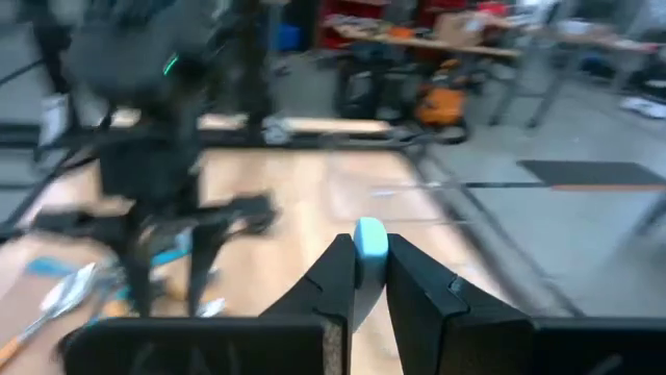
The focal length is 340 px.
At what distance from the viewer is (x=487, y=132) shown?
3306 millimetres

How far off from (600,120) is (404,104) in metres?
2.952

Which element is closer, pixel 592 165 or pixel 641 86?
pixel 592 165

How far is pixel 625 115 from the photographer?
4.612 m

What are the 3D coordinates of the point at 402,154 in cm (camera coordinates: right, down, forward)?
(17.3, -8.6, 85.7)

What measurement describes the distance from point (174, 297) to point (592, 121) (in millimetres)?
5166

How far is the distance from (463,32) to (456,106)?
62.0 centimetres

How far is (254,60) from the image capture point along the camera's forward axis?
647 mm

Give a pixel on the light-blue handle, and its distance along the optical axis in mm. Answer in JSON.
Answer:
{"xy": [370, 242], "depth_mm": 98}

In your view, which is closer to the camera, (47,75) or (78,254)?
(78,254)

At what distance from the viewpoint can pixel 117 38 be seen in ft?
0.723

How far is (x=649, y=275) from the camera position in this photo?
1963mm

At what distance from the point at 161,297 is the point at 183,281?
0.032m

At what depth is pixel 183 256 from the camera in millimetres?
480

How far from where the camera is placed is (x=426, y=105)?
304.3cm

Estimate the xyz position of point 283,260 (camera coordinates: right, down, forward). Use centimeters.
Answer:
(-7.6, 10.8, 50.6)

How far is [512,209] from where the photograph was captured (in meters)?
2.291

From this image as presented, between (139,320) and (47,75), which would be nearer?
(139,320)
